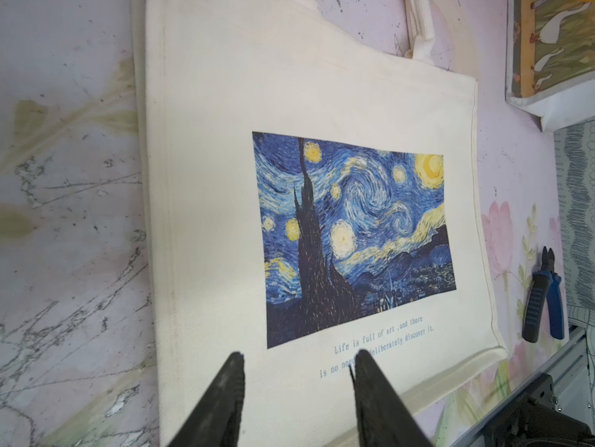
- Is the distance from the camera to the point at 53,102 smaller than the distance from the camera to the point at 544,252? (Y/N)
- Y
- How far apart are the point at 53,102 and the point at 405,237 in real space, point to point? Say it as you would aloud.
- eleven inches
- What's the distance from my viewpoint to the point at 300,29? Say it as you would aloud.
- eight inches
- Please tell me the depth of the point at 405,237 as seen from the camera. Say it as you would aloud.
- eleven inches
- Judge whether the point at 69,202 lies more than 4.5 inches away from the camera. (Y/N)
- Y
- What depth does the camera see the point at 53,172 at? Say it as you would aloud.
- six inches
